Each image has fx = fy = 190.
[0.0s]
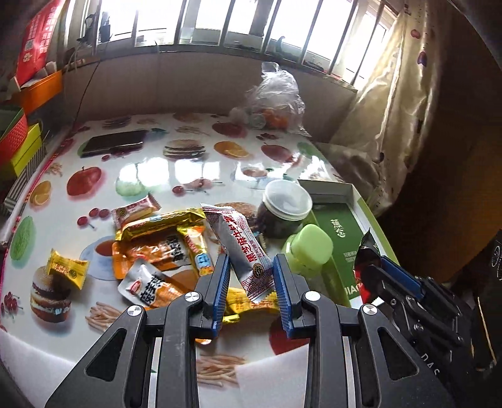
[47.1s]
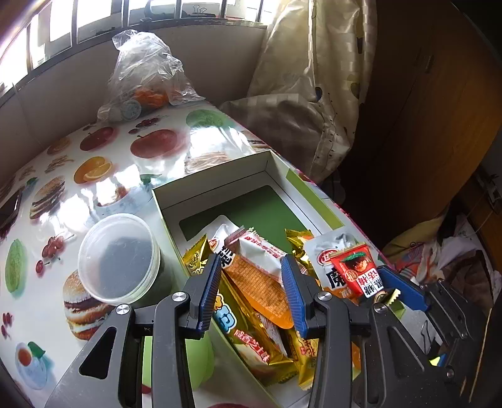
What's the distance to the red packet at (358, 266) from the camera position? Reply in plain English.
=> The red packet at (358, 266) sits 128 mm from the camera.
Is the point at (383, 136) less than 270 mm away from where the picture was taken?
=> Nope.
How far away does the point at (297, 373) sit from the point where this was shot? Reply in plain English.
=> Looking through the camera, the point at (297, 373) is about 104 mm away.
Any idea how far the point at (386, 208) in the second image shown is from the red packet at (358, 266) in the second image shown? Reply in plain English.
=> A straight line from the point at (386, 208) in the second image shown to the red packet at (358, 266) in the second image shown would be 798 mm long.
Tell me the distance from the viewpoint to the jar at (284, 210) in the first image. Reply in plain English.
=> Looking through the camera, the jar at (284, 210) in the first image is about 241 mm away.
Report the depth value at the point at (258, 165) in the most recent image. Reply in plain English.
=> The distance between the lens and the point at (258, 165) in the most recent image is 236 mm.
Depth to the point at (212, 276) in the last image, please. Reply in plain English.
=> The distance from the camera to the point at (212, 276) in the last image comes out to 96 mm.
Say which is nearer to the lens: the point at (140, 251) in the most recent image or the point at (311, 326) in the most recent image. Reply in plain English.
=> Looking at the point at (140, 251) in the most recent image and the point at (311, 326) in the most recent image, what sits nearer the lens is the point at (311, 326) in the most recent image.
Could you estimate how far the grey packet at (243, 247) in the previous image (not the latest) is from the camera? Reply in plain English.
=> In camera coordinates, the grey packet at (243, 247) in the previous image (not the latest) has a depth of 116 mm.
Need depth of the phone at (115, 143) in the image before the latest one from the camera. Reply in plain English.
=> The camera is separated from the phone at (115, 143) in the image before the latest one by 340 mm.
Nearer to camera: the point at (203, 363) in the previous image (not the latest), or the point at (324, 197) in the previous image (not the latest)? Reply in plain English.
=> Of the point at (324, 197) in the previous image (not the latest) and the point at (203, 363) in the previous image (not the latest), the one nearer the lens is the point at (203, 363) in the previous image (not the latest).
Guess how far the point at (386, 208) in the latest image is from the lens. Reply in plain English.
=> The camera is separated from the point at (386, 208) in the latest image by 718 mm.
